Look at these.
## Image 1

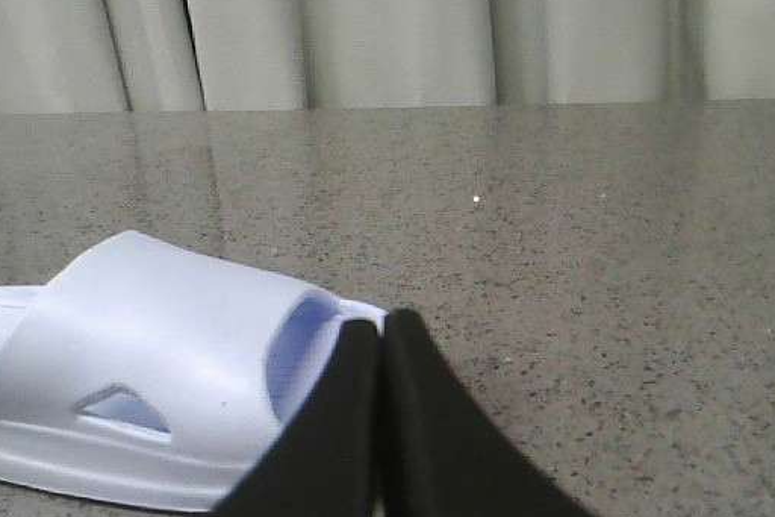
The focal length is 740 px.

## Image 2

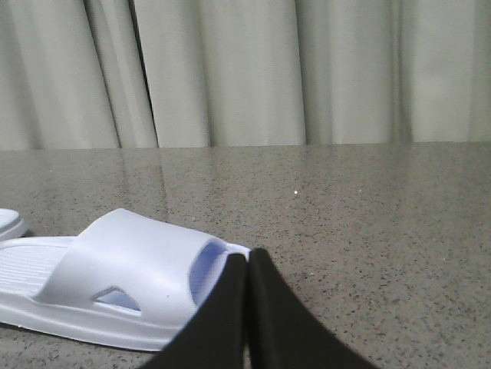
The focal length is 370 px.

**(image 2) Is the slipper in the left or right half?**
left

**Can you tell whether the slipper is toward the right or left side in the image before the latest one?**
left

